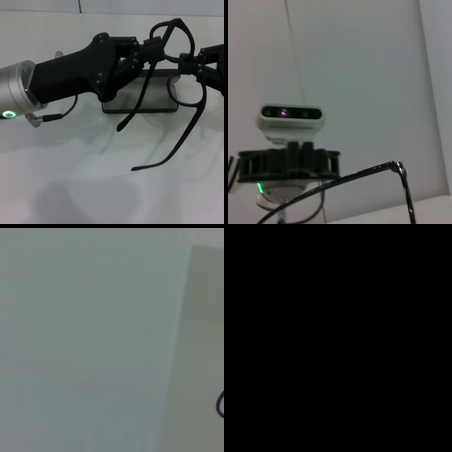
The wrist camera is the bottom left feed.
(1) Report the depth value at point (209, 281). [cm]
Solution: 189.9 centimeters
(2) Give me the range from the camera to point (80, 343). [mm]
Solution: 883 millimeters
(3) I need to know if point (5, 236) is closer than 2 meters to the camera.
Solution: Yes
